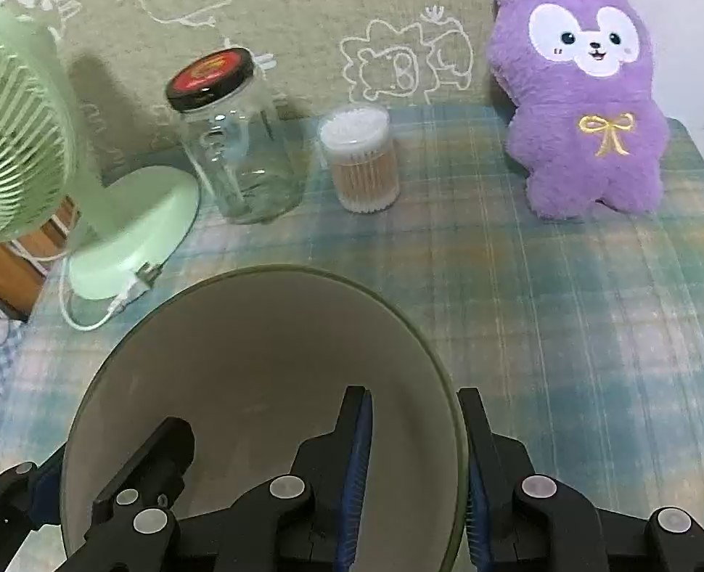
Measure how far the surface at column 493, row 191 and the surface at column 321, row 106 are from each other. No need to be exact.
About 0.20 m, straight-line.
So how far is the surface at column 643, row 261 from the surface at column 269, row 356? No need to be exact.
About 0.28 m, straight-line.
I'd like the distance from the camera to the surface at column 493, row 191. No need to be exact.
That's 0.35 m.
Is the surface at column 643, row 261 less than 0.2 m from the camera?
No
